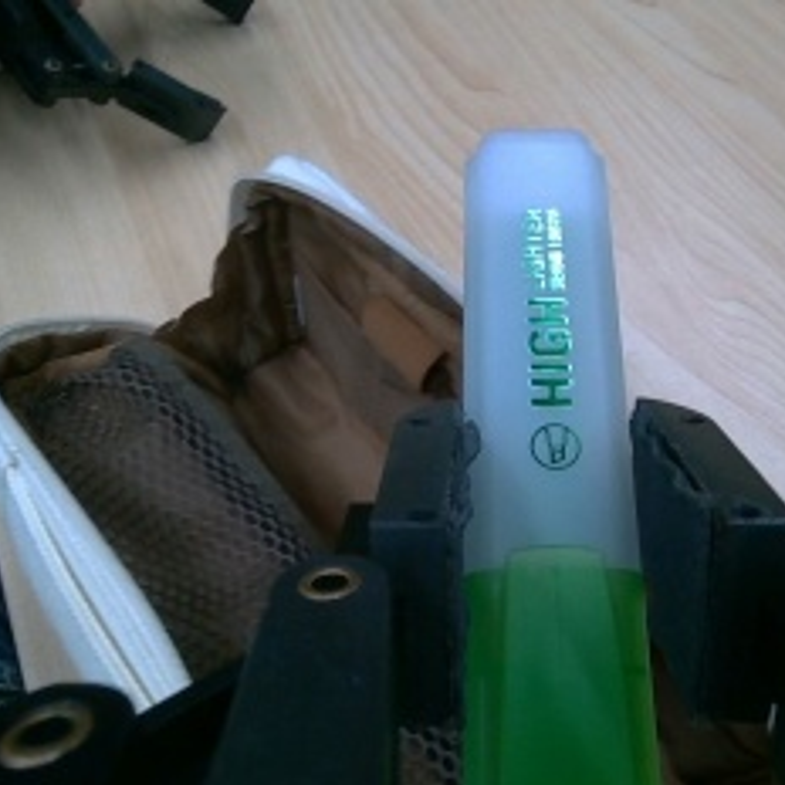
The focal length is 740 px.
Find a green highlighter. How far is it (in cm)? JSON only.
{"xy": [559, 749], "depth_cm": 7.0}
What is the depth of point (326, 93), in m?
0.348
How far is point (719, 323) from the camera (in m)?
0.281
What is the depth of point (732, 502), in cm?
7.0
